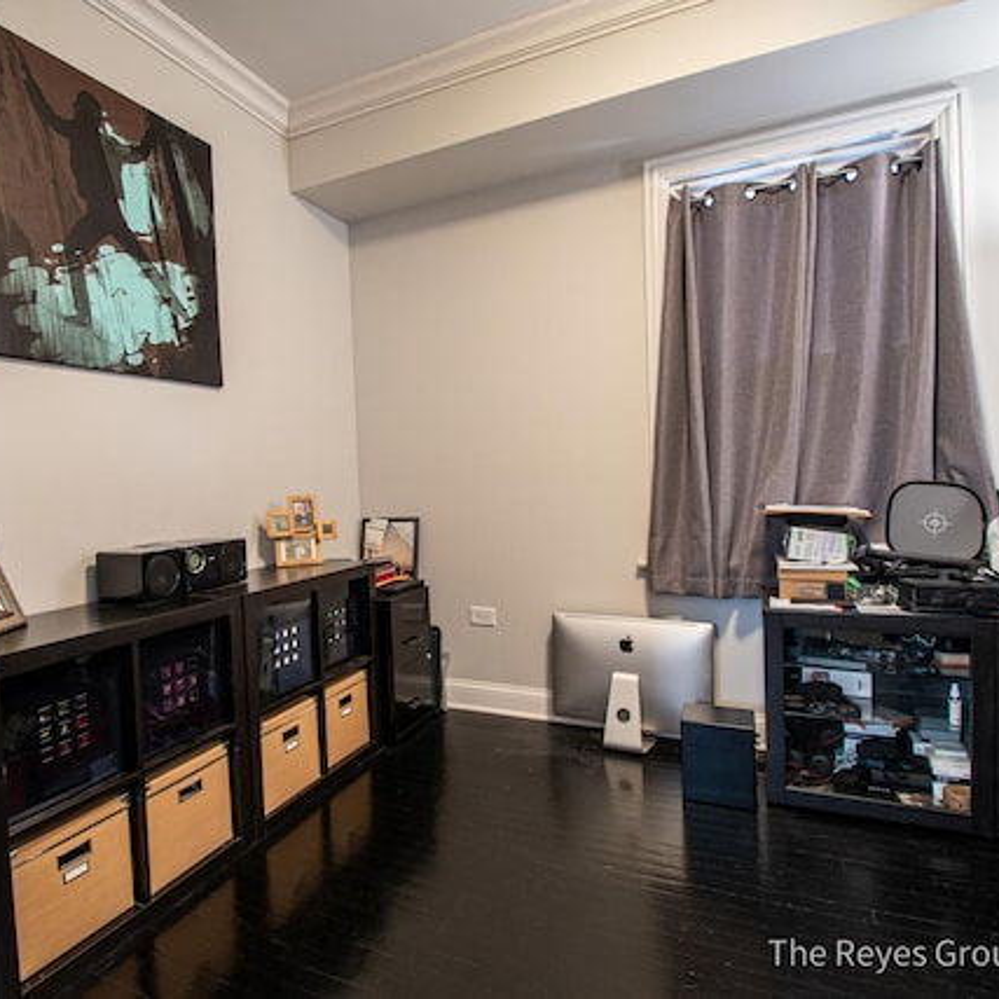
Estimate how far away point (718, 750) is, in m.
2.295
